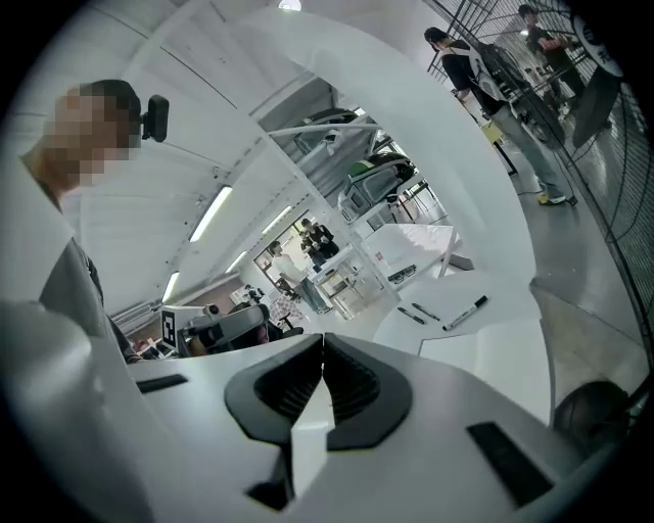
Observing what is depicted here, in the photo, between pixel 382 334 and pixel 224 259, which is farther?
pixel 224 259

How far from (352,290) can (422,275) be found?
152.7cm

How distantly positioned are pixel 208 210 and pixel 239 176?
72.8 centimetres

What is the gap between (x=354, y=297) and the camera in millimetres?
2255

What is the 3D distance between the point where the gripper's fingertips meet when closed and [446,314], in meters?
0.459

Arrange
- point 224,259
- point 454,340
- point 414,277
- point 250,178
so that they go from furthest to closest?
1. point 224,259
2. point 250,178
3. point 414,277
4. point 454,340

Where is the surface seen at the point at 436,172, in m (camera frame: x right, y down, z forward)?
(0.427, -0.337, 0.481)

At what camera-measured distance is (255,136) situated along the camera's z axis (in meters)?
1.850

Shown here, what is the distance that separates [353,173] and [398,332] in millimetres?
733

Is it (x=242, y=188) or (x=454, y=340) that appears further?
(x=242, y=188)

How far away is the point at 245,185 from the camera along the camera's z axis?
8.758 ft

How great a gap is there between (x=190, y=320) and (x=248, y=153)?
2.766 meters

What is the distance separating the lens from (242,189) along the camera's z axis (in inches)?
106.39

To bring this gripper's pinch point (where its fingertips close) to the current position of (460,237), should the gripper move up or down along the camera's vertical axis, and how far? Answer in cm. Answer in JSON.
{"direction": "up", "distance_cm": 15.3}

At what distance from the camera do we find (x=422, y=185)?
3110 millimetres

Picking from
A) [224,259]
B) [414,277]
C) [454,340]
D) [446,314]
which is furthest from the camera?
[224,259]

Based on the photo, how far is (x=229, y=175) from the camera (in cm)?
210.6

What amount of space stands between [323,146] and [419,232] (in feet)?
3.324

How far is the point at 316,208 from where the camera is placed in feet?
13.399

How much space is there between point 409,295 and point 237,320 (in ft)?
2.001

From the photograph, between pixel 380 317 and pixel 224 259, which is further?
pixel 224 259

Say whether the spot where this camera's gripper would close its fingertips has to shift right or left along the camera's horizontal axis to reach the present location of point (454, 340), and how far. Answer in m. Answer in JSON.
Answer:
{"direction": "right", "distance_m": 0.319}

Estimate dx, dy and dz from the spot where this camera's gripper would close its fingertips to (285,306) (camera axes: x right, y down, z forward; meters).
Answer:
(-0.924, 1.032, 3.161)

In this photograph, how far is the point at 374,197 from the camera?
0.712m

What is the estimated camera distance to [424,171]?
54.3cm

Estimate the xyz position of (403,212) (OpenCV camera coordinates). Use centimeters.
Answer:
(171.5, -102.8, 321.9)

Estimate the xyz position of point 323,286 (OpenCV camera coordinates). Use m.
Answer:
(-0.060, 0.413, 2.213)
